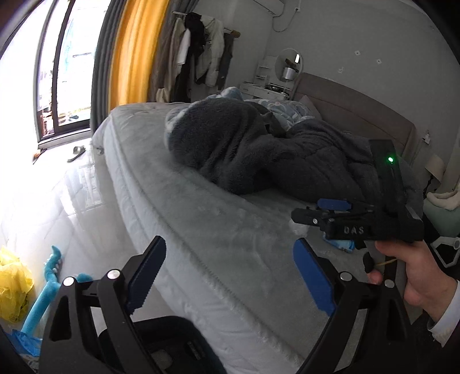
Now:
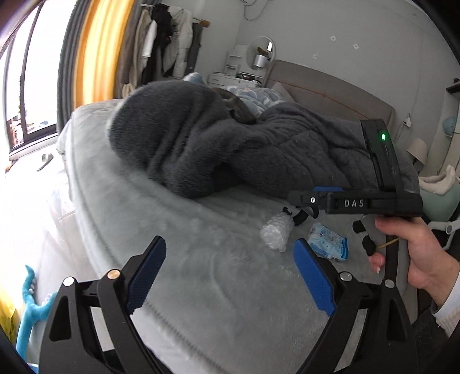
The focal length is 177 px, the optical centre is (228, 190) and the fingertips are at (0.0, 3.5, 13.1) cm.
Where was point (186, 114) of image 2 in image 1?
[236, 128]
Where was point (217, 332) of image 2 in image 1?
[256, 287]
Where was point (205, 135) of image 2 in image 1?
[252, 146]
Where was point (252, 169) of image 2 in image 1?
[284, 175]
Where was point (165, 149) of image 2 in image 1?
[218, 153]
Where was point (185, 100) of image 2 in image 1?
[234, 116]
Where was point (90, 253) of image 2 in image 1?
[142, 232]
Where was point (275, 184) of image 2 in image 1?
[301, 188]
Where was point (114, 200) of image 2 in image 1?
[173, 190]
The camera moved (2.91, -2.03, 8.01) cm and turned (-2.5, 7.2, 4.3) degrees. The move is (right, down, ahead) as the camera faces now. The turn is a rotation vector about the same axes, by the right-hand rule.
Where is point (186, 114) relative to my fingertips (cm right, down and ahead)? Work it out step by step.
Match in image 1: (236, 128)
Lens distortion: too large to triangulate
Depth by eye ≈ 25.5 cm
Right of the camera ≈ -6.6 cm
Down from the camera ≈ -11.9 cm
From the fingertips = (right, down, depth) − fingertips = (-6.6, -11.9, 25.5) − (0.0, 3.5, 13.1) = (-6.6, -15.4, 12.4) cm
Would closing now pinch that exact spot? no
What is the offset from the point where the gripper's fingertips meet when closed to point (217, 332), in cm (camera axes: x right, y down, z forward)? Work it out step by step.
Match in image 1: (256, 287)
Lens distortion: too large to triangulate
Depth by eye ≈ 12.4 cm
Right of the camera ≈ -1.1 cm
Down from the camera ≈ 13.1 cm
From the fingertips = (right, down, depth) − fingertips = (-1.1, 13.1, 12.4) − (0.0, 3.5, 13.1) = (-1.1, 9.6, -0.7) cm
Would closing now pinch that exact spot? no
